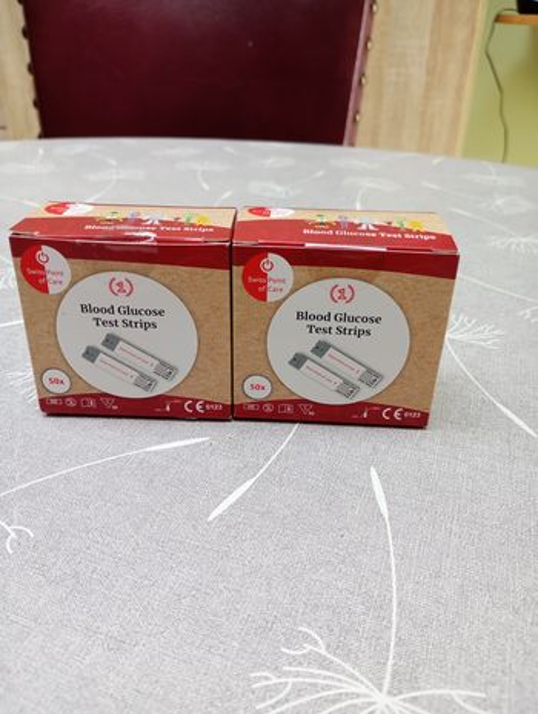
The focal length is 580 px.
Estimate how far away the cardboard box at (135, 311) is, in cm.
20.8
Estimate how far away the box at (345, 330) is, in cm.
20.6
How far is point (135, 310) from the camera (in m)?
0.189
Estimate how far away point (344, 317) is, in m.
0.187
